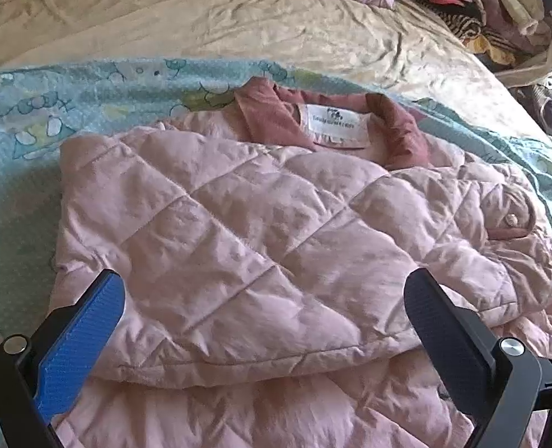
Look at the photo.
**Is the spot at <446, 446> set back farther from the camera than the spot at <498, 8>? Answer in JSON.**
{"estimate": false}

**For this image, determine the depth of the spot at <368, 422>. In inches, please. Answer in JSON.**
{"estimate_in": 7.5}

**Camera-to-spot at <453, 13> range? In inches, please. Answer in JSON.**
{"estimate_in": 48.5}

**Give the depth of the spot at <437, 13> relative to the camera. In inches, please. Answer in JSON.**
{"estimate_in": 49.8}

